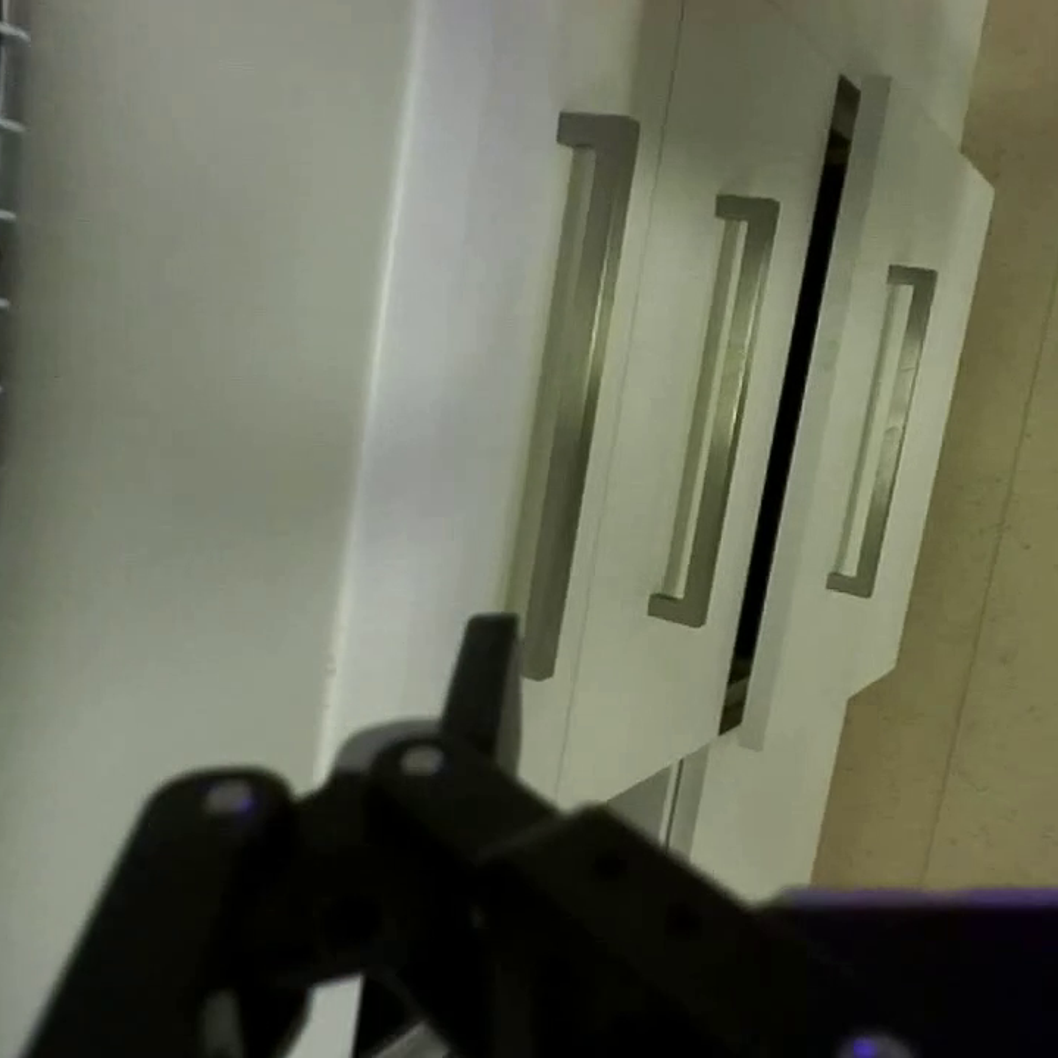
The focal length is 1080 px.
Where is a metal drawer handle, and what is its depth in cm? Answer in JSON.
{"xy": [598, 134], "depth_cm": 43.2}
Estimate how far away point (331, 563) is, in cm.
36.8
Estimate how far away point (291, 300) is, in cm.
37.1
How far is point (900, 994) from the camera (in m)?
0.083
